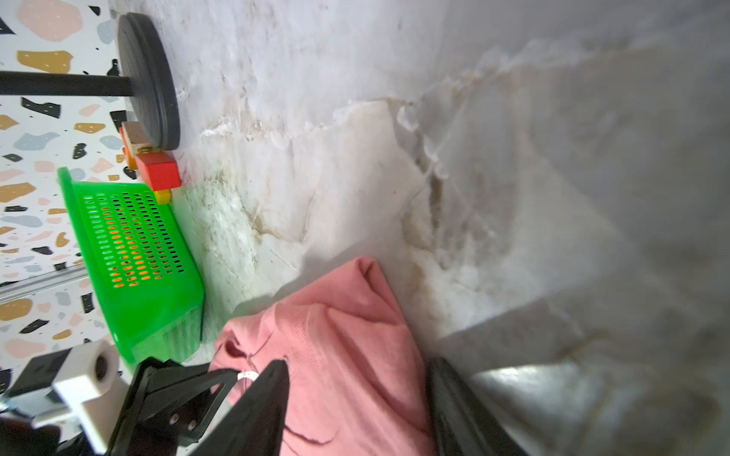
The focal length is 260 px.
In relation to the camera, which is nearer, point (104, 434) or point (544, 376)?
point (544, 376)

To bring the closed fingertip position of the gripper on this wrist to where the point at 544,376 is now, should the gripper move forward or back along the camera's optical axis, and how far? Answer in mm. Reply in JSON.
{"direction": "back", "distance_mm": 27}

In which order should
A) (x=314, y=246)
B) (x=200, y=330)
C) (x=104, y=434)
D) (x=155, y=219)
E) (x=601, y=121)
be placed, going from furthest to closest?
(x=200, y=330) > (x=155, y=219) > (x=104, y=434) > (x=314, y=246) > (x=601, y=121)

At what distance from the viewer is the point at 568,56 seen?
0.165ft

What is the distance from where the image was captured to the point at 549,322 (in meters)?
0.064

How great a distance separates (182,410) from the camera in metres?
0.237

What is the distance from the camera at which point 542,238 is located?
6.1cm

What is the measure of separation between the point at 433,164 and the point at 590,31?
3.9 centimetres

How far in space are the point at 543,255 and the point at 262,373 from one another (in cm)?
8.8

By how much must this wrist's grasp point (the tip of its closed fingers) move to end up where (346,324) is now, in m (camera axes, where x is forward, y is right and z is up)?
(0.003, -0.006, 0.016)

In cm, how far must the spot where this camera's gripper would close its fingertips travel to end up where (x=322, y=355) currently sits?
1.6

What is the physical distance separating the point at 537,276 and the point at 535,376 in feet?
0.092

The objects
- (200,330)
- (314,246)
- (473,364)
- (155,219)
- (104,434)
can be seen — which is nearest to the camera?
(473,364)

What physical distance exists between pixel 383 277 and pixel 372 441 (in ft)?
0.180

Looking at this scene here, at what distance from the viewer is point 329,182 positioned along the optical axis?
4.39 inches

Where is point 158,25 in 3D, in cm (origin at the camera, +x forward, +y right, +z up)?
(21.4, -16.8, 15.7)

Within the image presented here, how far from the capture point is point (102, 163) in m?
0.535

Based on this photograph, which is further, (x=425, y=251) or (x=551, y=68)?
(x=425, y=251)

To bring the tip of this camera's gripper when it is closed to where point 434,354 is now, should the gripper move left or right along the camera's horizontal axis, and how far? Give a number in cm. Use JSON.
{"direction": "right", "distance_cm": 2.7}

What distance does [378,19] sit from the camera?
76 millimetres

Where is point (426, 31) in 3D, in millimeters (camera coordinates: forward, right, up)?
(68, 18, 48)

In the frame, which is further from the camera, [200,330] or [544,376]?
[200,330]

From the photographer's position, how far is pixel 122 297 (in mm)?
283

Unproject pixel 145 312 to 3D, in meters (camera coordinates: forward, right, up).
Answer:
(0.296, -0.248, -0.093)

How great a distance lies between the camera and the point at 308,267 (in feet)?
0.472

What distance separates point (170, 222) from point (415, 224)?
410mm

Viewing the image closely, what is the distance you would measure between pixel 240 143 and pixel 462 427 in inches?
6.72
